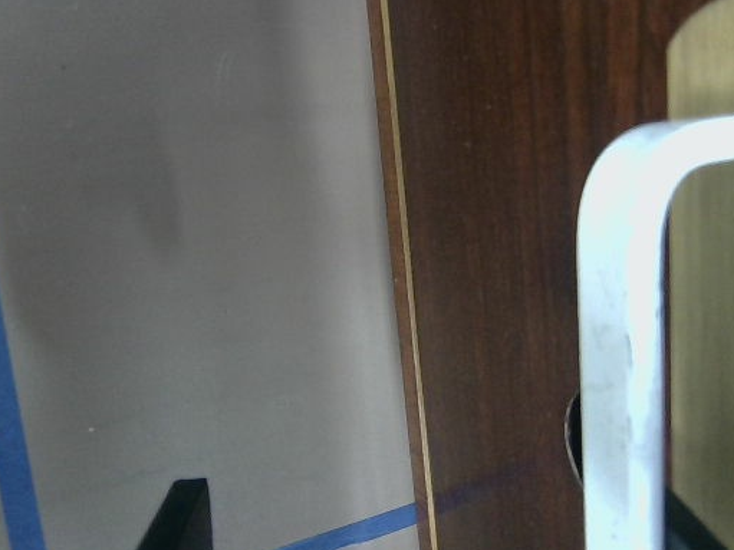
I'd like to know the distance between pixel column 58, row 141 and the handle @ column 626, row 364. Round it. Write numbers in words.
eighteen centimetres

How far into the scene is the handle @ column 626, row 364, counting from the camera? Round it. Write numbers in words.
eleven centimetres

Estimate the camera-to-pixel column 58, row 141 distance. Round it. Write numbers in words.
twenty-one centimetres

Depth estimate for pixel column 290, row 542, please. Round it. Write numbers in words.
twenty-seven centimetres

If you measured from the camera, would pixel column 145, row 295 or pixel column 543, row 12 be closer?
pixel column 543, row 12

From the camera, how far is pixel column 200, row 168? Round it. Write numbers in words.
twenty-three centimetres

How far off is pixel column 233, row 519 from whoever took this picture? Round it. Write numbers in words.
twenty-six centimetres

